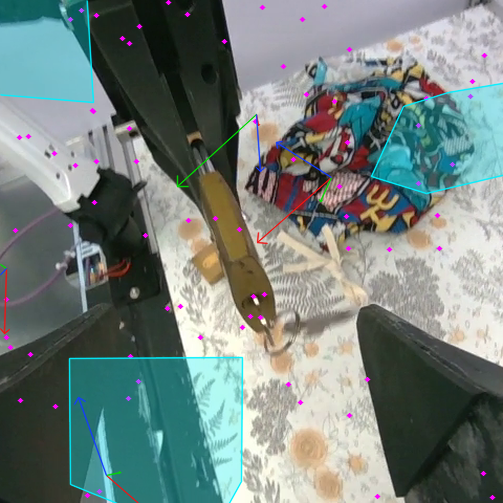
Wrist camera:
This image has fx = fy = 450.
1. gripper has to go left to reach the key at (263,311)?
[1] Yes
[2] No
[2] No
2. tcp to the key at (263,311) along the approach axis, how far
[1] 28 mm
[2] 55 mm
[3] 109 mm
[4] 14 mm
[1] 28 mm
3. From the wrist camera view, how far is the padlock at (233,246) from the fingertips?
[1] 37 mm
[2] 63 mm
[1] 37 mm
